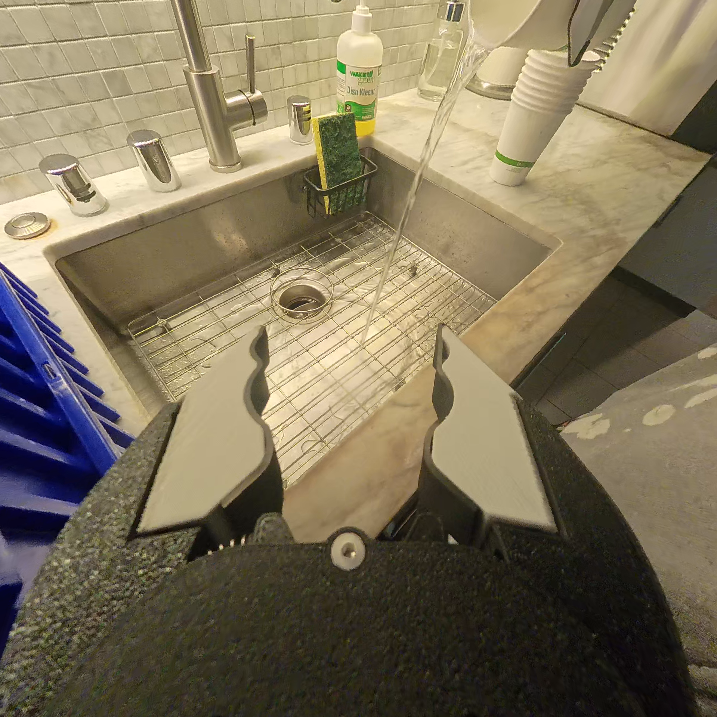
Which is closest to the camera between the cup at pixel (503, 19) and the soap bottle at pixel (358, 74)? the cup
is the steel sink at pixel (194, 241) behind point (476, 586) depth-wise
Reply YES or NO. YES
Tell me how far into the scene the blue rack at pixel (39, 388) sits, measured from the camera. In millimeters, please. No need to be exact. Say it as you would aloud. one hundred sixty-five millimetres
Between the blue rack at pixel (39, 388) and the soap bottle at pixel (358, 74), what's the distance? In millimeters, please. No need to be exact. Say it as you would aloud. six hundred thirty-three millimetres
